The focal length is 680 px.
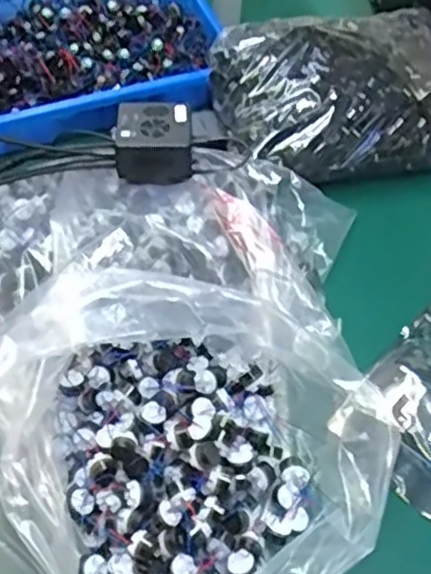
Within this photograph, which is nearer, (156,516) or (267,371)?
(156,516)

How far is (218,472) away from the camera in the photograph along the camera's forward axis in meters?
0.54

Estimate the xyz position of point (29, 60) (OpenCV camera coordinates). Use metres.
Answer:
(-0.238, -0.286, 0.886)

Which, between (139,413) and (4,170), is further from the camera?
(4,170)

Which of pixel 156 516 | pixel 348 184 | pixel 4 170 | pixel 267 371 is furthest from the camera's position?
pixel 348 184

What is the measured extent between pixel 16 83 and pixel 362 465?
0.63 metres

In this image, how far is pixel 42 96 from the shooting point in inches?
33.76

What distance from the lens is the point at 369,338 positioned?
3.096ft

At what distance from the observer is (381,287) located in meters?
0.93

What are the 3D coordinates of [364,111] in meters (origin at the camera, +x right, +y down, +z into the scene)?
(0.166, -0.193, 0.785)

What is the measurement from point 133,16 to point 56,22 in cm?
10.4

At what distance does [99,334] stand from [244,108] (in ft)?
1.37

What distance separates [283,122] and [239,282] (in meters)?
0.24

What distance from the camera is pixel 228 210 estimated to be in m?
0.65

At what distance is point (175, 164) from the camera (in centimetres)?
70.0

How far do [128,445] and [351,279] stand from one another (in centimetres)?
46.4

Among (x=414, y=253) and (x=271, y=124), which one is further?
(x=414, y=253)

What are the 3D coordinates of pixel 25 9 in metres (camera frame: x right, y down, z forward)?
(-0.256, -0.369, 0.938)

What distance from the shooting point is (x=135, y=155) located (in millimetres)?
696

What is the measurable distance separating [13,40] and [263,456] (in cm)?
64.5

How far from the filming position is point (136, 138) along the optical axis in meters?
0.69

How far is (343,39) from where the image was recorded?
829 mm

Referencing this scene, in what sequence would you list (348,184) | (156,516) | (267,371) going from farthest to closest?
(348,184) > (267,371) > (156,516)
